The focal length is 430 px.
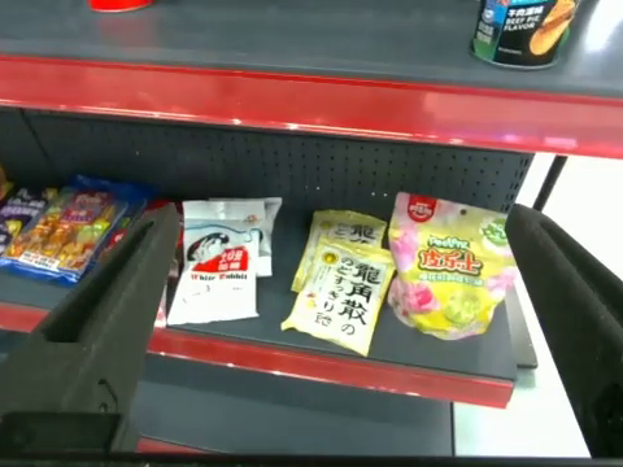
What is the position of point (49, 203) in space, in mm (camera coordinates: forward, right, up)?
(804, -497, 58)

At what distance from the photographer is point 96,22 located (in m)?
0.41

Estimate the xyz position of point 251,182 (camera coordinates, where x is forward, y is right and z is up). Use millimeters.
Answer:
(804, -113, 96)

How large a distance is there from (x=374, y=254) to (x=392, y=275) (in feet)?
0.15

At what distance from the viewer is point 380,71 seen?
0.990 feet

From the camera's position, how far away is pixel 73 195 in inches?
32.09

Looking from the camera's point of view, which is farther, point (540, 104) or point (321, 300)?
point (321, 300)

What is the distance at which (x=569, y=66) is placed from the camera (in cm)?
30.9

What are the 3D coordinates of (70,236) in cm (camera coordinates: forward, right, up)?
(74.3, -42.2, -0.6)

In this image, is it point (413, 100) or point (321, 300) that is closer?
point (413, 100)

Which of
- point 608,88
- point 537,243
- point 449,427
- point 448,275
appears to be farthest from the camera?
point 449,427

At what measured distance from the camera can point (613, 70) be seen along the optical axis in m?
0.30

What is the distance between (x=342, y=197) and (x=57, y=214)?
0.53 meters

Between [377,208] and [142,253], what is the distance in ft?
2.34

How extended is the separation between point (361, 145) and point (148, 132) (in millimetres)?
382

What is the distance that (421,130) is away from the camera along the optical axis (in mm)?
308

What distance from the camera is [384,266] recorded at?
2.291 feet

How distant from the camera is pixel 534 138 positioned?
0.989 feet

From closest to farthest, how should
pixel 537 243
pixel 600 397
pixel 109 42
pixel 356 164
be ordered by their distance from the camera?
pixel 600 397 → pixel 537 243 → pixel 109 42 → pixel 356 164

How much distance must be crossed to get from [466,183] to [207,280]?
18.13 inches

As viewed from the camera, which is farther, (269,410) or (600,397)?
(269,410)

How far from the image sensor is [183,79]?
1.066 feet
